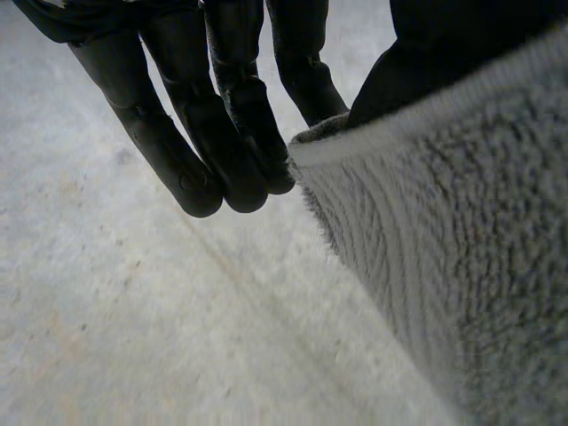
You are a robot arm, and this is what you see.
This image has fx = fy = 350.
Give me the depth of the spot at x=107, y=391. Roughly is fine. Approximately 57 centimeters.
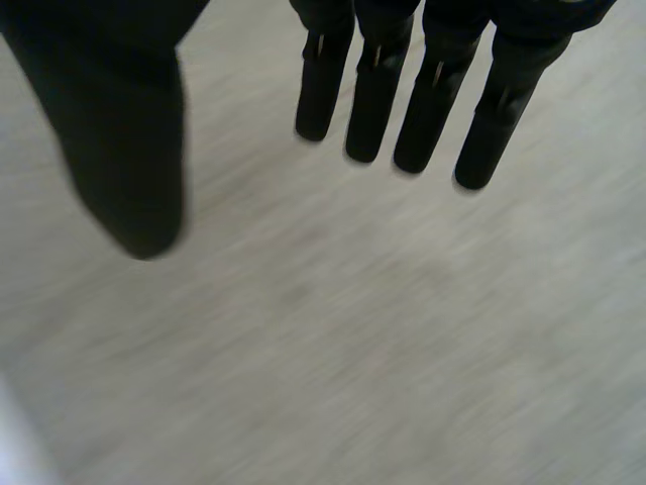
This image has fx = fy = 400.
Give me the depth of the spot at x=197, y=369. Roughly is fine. Approximately 52 centimeters.
